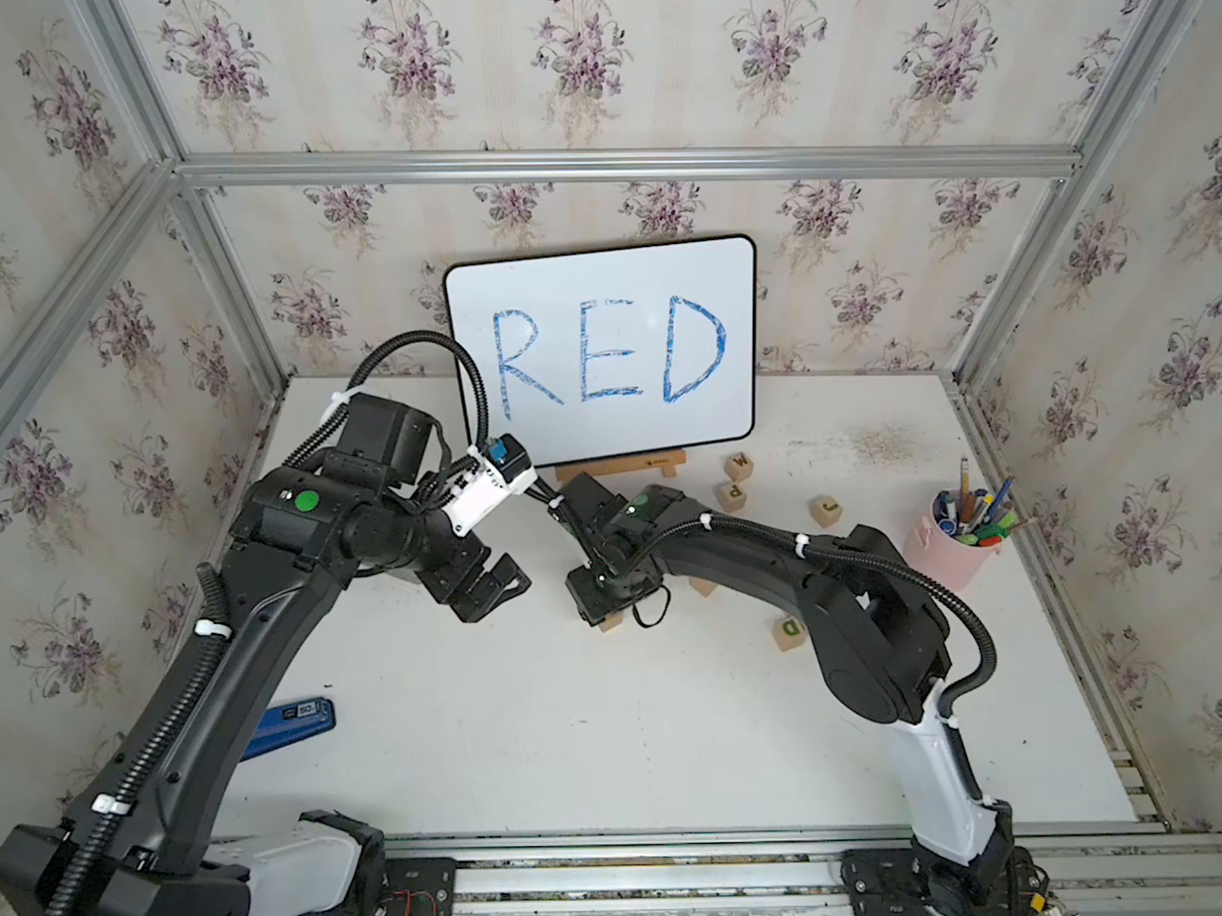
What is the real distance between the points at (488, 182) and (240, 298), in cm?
42.3
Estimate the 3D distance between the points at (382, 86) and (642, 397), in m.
0.518
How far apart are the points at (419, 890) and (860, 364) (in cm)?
101.8
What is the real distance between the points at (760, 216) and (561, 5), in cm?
39.1
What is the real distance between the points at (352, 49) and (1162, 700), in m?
1.247
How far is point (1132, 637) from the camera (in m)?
0.919
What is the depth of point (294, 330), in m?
1.181
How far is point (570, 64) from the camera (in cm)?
90.1
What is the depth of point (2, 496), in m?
0.705
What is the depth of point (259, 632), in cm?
43.5
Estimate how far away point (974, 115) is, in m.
0.945
